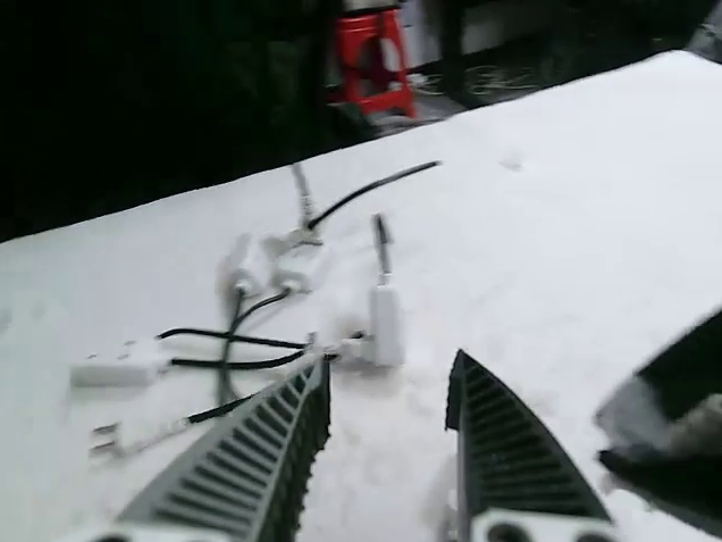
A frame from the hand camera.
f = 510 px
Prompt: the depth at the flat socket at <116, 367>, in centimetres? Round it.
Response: In camera coordinates, the flat socket at <116, 367> has a depth of 32 centimetres.

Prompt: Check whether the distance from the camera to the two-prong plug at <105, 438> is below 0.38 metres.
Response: yes

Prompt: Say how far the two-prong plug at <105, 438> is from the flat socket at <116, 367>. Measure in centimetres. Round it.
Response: distance from the two-prong plug at <105, 438> to the flat socket at <116, 367> is roughly 4 centimetres

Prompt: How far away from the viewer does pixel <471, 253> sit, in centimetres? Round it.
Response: Pixel <471, 253> appears at a camera distance of 41 centimetres.

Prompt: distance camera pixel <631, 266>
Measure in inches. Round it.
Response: The estimated depth of pixel <631, 266> from the camera is 15 inches.

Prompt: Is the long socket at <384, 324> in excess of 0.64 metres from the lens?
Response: no

